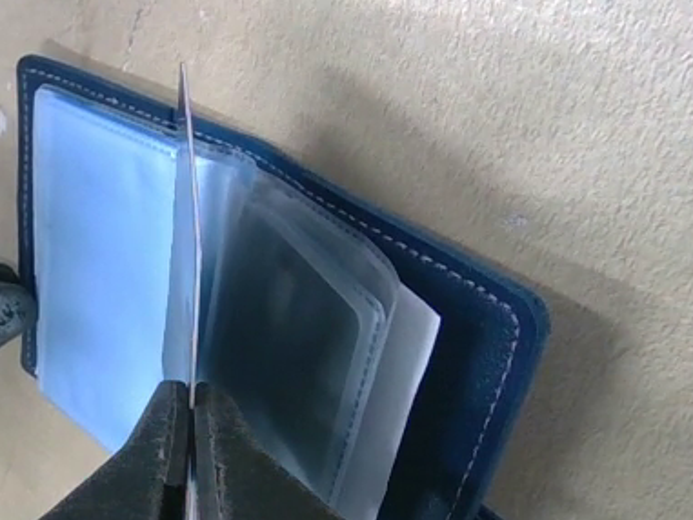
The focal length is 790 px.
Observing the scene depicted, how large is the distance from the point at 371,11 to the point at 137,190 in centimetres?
6.9

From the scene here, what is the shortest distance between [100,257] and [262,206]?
0.209ft

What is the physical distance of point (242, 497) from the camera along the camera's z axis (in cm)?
8.7

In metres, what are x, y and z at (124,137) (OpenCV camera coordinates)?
(-0.052, -0.029, 0.182)

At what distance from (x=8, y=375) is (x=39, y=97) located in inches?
4.37

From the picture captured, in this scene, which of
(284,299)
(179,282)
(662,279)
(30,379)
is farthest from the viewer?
(30,379)

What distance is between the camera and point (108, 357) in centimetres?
20.8

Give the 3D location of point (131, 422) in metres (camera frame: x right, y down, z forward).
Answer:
(-0.059, 0.045, 0.209)

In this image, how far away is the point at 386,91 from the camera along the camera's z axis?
153 mm

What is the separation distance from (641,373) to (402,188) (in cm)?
5.2

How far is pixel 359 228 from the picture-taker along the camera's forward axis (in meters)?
0.150

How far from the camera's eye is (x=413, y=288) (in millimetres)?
143

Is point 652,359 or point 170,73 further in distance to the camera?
point 170,73

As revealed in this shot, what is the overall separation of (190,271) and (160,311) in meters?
0.028

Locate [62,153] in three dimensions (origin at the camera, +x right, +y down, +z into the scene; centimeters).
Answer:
(-7.3, -2.8, 19.7)

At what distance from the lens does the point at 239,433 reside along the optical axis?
0.111 metres

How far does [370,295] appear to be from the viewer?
5.24 inches

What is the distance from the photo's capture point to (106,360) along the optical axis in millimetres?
209

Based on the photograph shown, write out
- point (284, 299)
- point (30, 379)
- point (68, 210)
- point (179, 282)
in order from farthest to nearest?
point (30, 379), point (68, 210), point (179, 282), point (284, 299)

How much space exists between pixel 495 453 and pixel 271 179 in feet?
0.224

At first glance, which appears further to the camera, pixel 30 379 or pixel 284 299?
pixel 30 379

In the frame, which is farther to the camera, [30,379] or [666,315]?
[30,379]

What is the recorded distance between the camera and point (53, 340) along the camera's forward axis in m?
0.221
